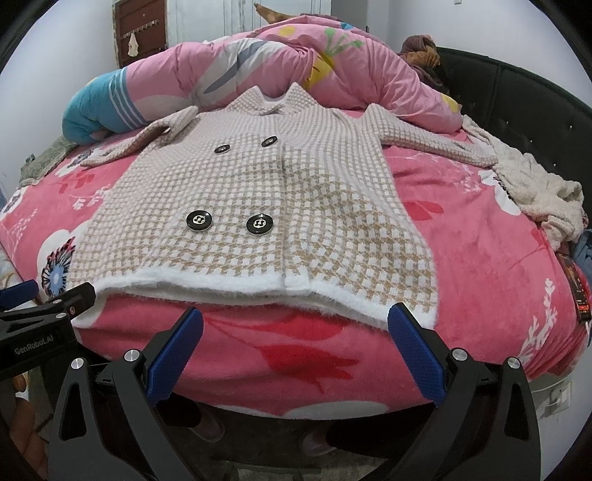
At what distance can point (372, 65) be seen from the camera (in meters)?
0.52

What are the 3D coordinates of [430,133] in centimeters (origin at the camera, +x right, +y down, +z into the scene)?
(35.0, -28.3, 45.7)

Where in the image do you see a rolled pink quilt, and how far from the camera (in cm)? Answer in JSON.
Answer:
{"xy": [258, 70], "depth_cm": 53.8}

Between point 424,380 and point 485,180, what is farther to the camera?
point 485,180

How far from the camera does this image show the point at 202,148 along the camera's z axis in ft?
1.20

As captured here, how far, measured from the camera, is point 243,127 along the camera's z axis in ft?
1.44

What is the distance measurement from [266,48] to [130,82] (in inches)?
17.19

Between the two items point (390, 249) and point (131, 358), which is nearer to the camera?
point (131, 358)

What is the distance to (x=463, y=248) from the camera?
0.752 feet

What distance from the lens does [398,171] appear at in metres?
0.33

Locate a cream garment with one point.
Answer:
(537,189)

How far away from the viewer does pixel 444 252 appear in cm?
22.7

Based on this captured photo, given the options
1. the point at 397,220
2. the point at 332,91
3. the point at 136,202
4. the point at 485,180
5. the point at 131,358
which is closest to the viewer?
the point at 131,358

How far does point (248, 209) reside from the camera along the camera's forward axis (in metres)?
0.24

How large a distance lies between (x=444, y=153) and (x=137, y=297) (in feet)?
1.99

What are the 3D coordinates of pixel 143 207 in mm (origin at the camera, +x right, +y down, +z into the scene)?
(-195, -49, 249)

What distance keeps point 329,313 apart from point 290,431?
0.54m

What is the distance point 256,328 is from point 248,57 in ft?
2.38

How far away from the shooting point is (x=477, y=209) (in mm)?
290
